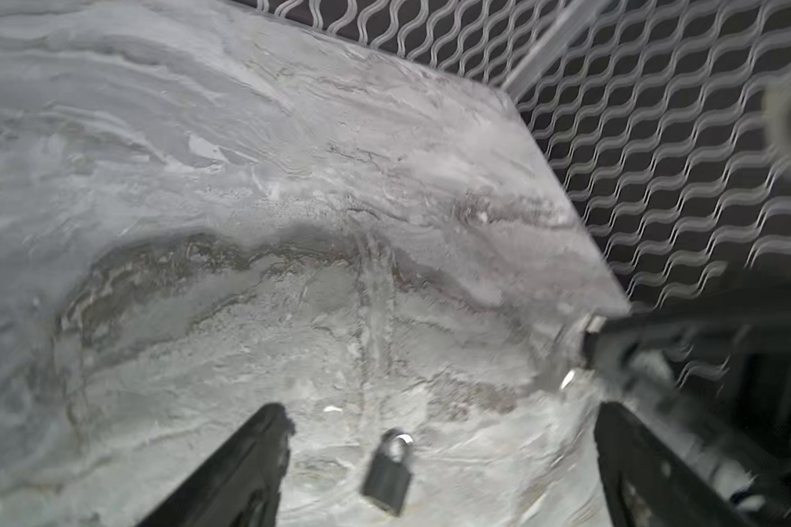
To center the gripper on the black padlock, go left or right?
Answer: Left
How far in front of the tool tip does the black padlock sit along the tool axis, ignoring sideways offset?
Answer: 106 mm
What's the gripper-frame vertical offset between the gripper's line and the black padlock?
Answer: Down 218 mm
